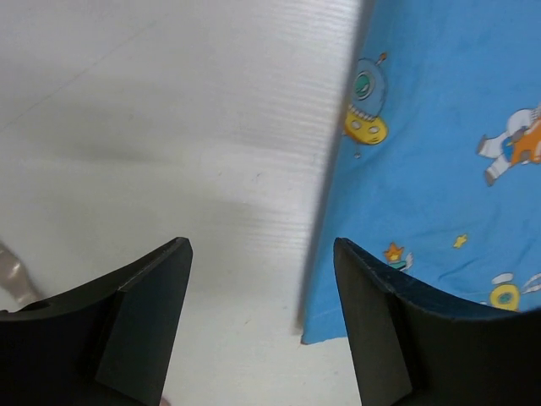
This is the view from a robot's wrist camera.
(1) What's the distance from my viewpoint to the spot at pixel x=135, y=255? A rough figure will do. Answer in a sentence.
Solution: The distance from the camera to the spot at pixel x=135, y=255 is 0.21 m.
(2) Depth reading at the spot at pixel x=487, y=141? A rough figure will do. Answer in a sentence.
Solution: From where the picture was taken, the spot at pixel x=487, y=141 is about 0.19 m away.
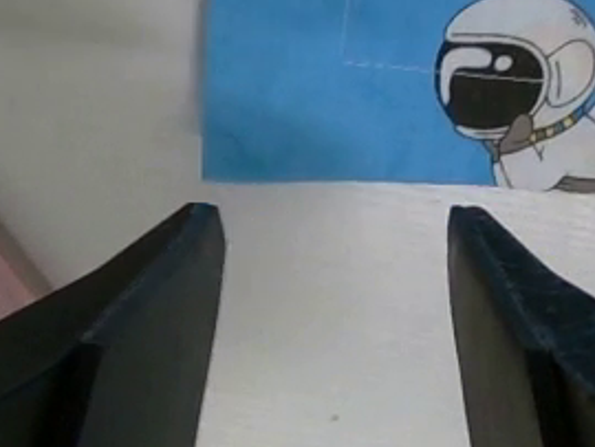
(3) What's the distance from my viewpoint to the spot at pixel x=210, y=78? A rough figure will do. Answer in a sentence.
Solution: The distance from the camera to the spot at pixel x=210, y=78 is 0.18 m.
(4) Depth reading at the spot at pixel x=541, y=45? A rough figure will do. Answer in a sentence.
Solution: From where the picture was taken, the spot at pixel x=541, y=45 is about 0.17 m away.
